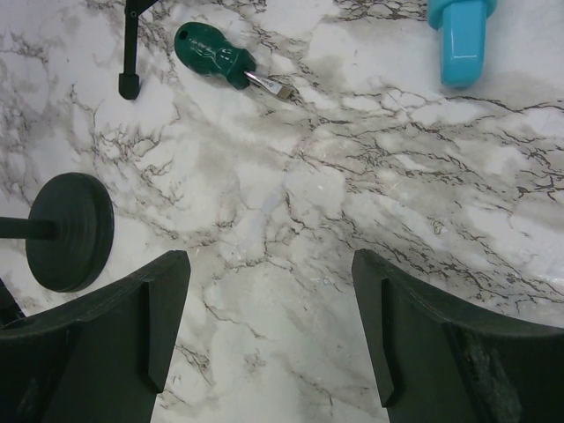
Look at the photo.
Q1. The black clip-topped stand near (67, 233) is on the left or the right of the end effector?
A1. left

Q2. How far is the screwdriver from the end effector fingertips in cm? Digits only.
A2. 16.3

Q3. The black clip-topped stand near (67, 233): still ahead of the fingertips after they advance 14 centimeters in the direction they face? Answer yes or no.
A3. no

